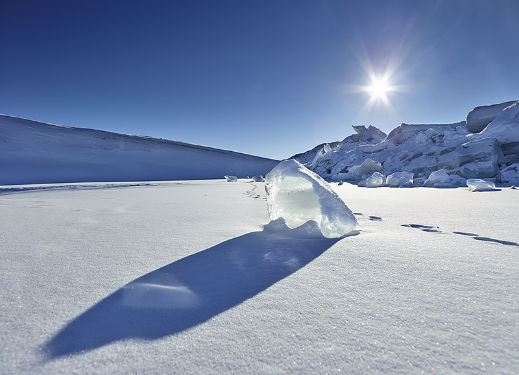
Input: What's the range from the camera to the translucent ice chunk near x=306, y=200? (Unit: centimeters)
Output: roughly 256.2 cm
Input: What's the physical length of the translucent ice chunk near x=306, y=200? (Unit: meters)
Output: roughly 1.000 m
